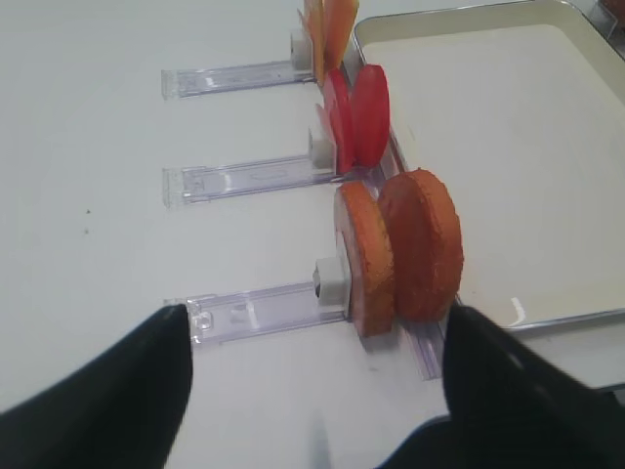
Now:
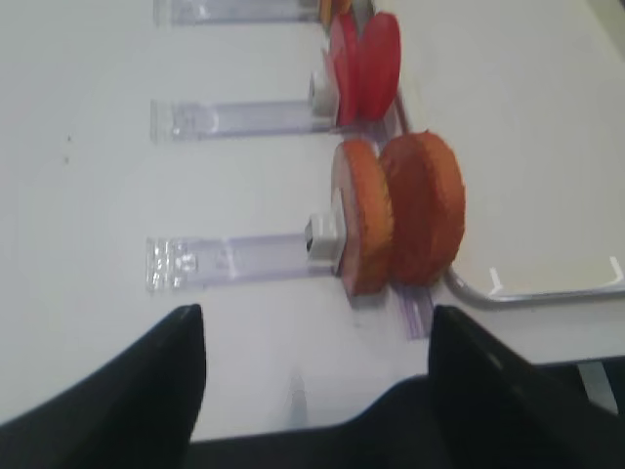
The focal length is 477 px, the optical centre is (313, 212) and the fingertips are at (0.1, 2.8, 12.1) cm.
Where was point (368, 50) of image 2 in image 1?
[359, 100]
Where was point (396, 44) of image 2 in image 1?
[384, 91]
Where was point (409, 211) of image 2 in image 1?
[410, 247]
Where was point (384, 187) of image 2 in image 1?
[381, 223]
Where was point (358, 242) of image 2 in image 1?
[362, 280]
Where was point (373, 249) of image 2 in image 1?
[376, 285]
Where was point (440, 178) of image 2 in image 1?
[434, 210]
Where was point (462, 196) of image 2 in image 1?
[457, 226]
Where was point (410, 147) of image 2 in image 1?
[404, 185]
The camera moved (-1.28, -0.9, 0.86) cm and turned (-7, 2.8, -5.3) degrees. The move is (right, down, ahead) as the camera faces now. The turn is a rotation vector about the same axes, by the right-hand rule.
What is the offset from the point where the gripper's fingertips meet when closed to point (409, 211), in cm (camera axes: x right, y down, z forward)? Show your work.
In image 1: (410, 247)
Lens distortion: small
With the camera's turn undone = (410, 247) rotated by (7, -2.8, 5.3) degrees = (385, 196)
Parallax in x = 385 − 409 = -24 px
Pixels from centre = 385 − 313 = 72 px
Depth = (focal length × move right − pixels from centre × move ahead) ÷ parallax = (477 × (-1.28) − 72 × 0.86) ÷ (-24) = (-610.56 − 61.92) ÷ (-24) = -672.48 ÷ (-24) = 28.0 cm
Right of the camera = (x − centre x) × depth ÷ focal length = (409 − 313) × 28.0 ÷ 477 = 5.6 cm
Down from the camera = (y − centre y) × depth ÷ focal length = (211 − 212) × 28.0 ÷ 477 = -0.1 cm
Offset = (right, down, depth) − fingertips = (5.6, -0.1, 28.0) − (0.1, 2.8, 12.1) = (5.5, -2.9, 15.9) cm
If I closed now, would that point be between the fingertips? no
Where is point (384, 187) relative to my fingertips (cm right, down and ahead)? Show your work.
In image 1: (381, 223)
Lens distortion: small
With the camera's turn undone = (381, 223) rotated by (7, -2.8, 5.3) degrees = (359, 170)
Parallax in x = 359 − 384 = -25 px
Pixels from centre = 359 − 313 = 46 px
Depth = (focal length × move right − pixels from centre × move ahead) ÷ parallax = (477 × (-1.28) − 46 × 0.86) ÷ (-25) = (-610.56 − 39.56) ÷ (-25) = -650.12 ÷ (-25) = 26.0 cm
Right of the camera = (x − centre x) × depth ÷ focal length = (384 − 313) × 26.0 ÷ 477 = 3.9 cm
Down from the camera = (y − centre y) × depth ÷ focal length = (187 − 212) × 26.0 ÷ 477 = -1.4 cm
Offset = (right, down, depth) − fingertips = (3.9, -1.4, 26.0) − (0.1, 2.8, 12.1) = (3.8, -4.2, 13.9) cm
If I closed now, would that point be between the fingertips? no
